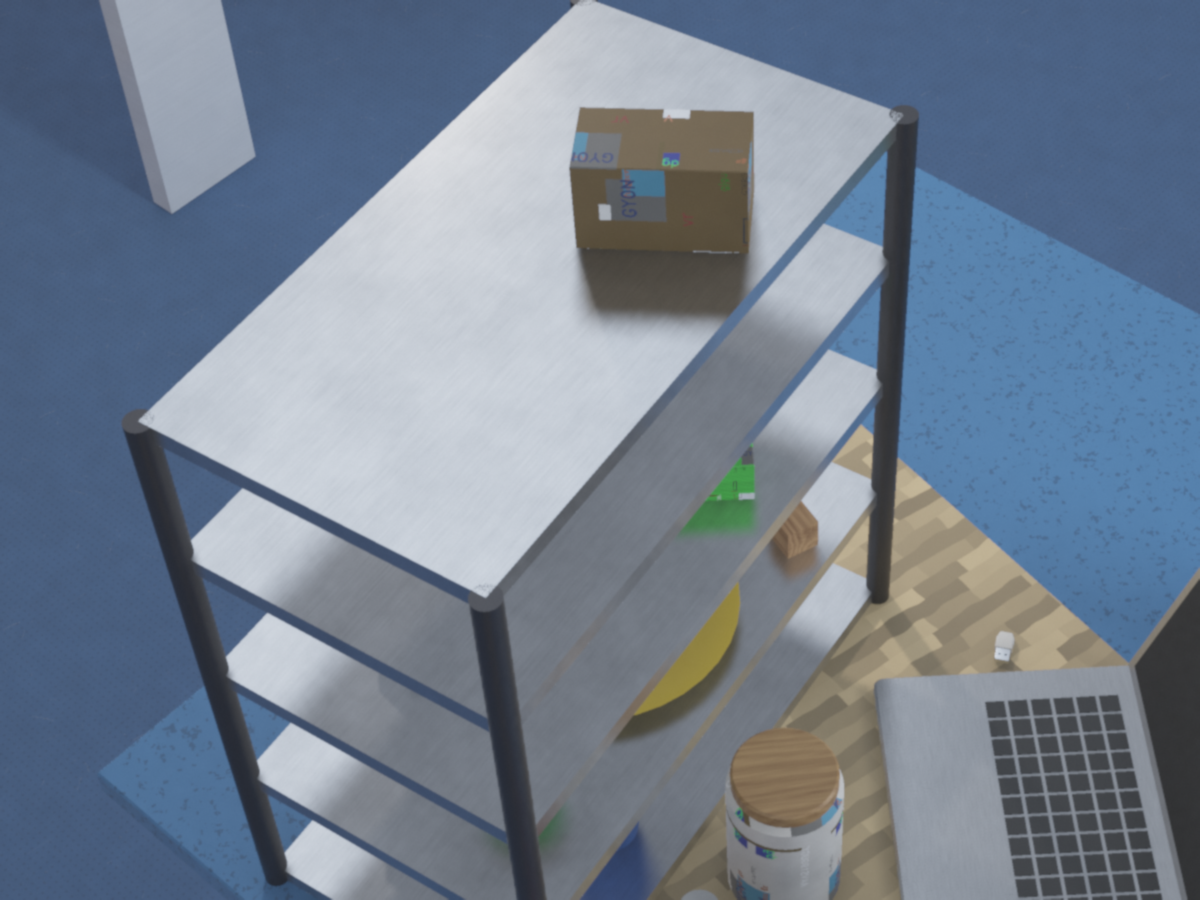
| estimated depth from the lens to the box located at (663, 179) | 1.5 m |
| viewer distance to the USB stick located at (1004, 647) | 1.9 m |
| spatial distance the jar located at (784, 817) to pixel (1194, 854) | 0.3 m |
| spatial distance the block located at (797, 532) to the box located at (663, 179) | 0.4 m |
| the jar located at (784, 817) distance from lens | 1.7 m |
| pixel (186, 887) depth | 2.8 m |
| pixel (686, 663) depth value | 1.8 m |
